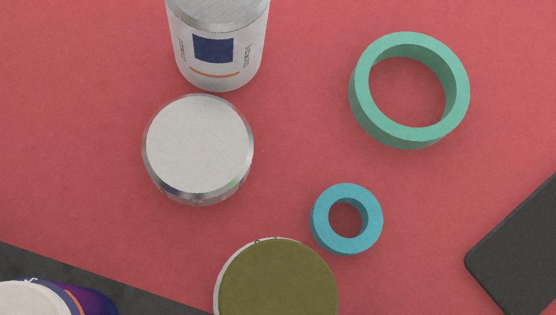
**Question:** depth of point (x=407, y=252)
A rough figure will do.
**Answer:** About 44 centimeters

**Question:** depth of the can near (x=198, y=149)
A rough figure will do.
**Answer:** About 41 centimeters

**Question:** depth of point (x=408, y=54)
A rough figure will do.
**Answer:** About 48 centimeters

**Question:** depth of point (x=505, y=44)
A rough figure will do.
**Answer:** About 50 centimeters

**Question:** depth of point (x=77, y=309)
A rough figure will do.
**Answer:** About 29 centimeters

**Question:** depth of point (x=439, y=107)
A rough figure will do.
**Answer:** About 48 centimeters

**Question:** How far away does point (x=534, y=230) sit from the point where this was shot? A rough figure will do.
**Answer:** About 44 centimeters

